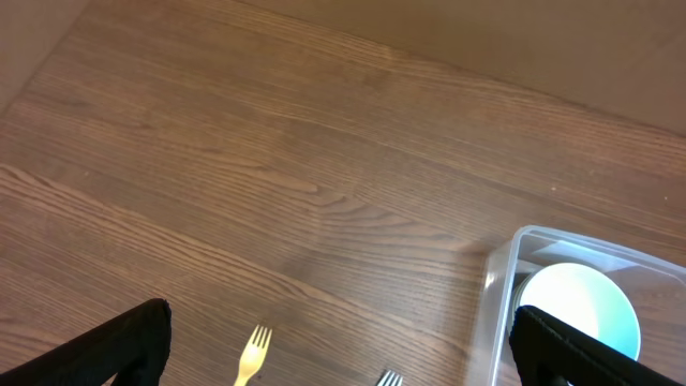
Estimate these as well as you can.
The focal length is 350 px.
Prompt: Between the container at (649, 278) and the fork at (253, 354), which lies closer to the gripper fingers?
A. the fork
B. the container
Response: A. the fork

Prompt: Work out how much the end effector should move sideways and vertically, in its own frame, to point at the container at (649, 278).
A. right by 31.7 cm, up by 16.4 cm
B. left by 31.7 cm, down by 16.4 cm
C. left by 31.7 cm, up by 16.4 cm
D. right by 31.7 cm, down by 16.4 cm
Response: D. right by 31.7 cm, down by 16.4 cm

